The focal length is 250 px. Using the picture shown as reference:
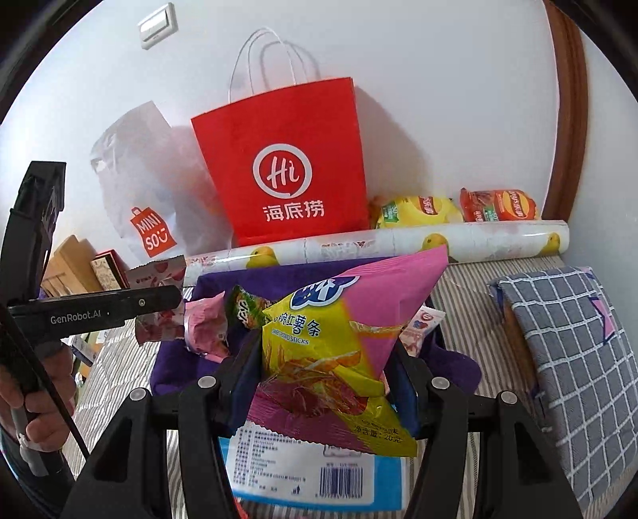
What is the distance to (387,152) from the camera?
0.40m

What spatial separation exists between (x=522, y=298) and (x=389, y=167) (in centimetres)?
31.7

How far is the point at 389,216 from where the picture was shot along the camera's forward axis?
386 millimetres

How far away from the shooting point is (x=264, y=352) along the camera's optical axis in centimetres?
10.1

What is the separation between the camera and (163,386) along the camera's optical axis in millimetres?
220

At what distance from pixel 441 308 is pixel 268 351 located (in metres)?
0.27

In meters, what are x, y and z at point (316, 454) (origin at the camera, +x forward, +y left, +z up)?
(0.144, 0.006, -0.134)

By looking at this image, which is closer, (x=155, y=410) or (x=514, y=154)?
(x=155, y=410)

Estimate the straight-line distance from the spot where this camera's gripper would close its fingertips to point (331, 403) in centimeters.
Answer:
4.3

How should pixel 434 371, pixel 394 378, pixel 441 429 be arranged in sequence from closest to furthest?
pixel 441 429, pixel 394 378, pixel 434 371

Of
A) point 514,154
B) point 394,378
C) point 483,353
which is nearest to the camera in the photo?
point 394,378

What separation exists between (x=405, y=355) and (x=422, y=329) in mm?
157

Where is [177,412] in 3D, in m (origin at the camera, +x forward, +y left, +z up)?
(0.062, 0.050, -0.047)

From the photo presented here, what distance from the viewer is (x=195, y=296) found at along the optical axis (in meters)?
0.33

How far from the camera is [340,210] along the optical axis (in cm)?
35.4

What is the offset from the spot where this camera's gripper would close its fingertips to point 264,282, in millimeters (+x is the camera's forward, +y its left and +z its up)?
(229, 89, 20)

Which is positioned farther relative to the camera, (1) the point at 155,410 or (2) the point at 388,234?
(2) the point at 388,234

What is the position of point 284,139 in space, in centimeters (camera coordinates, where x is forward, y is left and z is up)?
(28.7, 5.2, 17.3)

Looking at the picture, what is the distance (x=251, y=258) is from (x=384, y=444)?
315mm

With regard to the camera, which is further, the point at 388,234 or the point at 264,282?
the point at 264,282

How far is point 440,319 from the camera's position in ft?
0.79

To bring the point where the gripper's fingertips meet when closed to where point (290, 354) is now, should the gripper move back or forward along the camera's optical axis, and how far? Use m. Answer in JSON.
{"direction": "back", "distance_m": 0.038}

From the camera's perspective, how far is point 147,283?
0.18m

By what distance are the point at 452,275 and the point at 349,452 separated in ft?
0.95

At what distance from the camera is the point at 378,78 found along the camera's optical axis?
306 millimetres

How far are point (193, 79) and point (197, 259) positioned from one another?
1.120 ft

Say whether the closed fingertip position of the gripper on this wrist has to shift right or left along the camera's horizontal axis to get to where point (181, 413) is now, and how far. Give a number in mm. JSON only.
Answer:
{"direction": "left", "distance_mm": 45}
